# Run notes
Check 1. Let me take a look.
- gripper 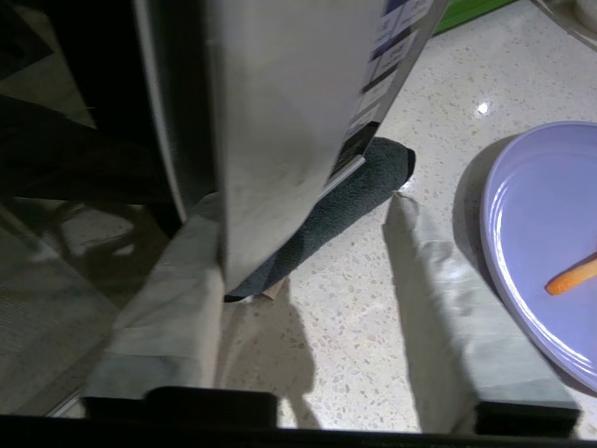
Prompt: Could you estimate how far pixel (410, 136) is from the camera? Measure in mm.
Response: around 302mm

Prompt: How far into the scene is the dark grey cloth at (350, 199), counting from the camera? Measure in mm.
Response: around 245mm

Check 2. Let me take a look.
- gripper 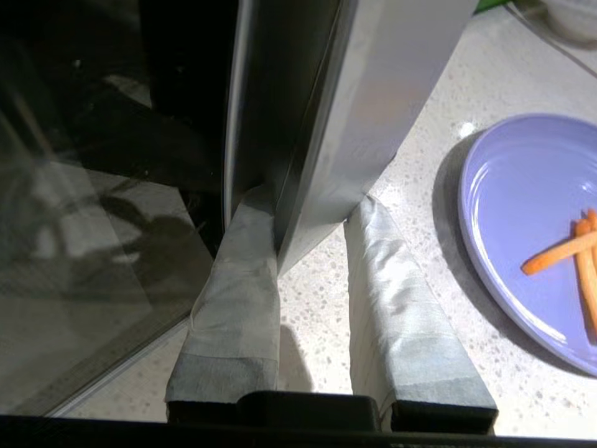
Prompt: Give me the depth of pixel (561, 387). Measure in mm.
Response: around 248mm

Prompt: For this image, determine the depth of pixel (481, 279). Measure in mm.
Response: around 265mm

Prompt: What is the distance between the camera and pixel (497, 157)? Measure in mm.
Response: around 295mm

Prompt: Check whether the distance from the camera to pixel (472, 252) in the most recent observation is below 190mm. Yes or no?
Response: no

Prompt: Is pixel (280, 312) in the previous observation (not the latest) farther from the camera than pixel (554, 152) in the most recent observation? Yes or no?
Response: no

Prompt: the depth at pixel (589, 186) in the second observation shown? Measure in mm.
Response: around 313mm

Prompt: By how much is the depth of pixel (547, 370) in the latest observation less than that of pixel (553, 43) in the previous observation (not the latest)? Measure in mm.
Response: 131mm

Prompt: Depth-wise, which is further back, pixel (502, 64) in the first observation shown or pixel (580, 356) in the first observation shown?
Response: pixel (502, 64) in the first observation shown

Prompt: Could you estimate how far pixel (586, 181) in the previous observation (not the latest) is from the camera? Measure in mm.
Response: around 300mm

